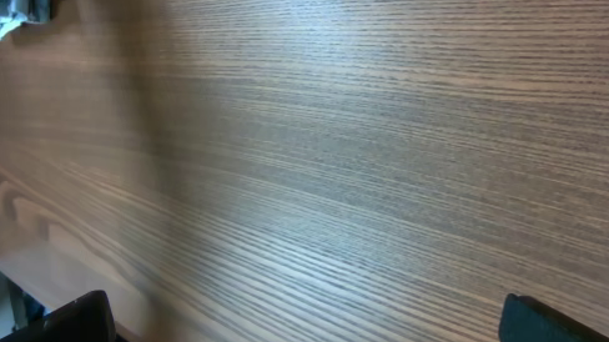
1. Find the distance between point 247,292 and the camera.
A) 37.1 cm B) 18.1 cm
A)
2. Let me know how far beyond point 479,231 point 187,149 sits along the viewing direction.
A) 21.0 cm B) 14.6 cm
B)
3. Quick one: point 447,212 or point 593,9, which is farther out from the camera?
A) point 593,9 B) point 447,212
B)
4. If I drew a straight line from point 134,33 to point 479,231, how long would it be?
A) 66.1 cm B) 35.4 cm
B)
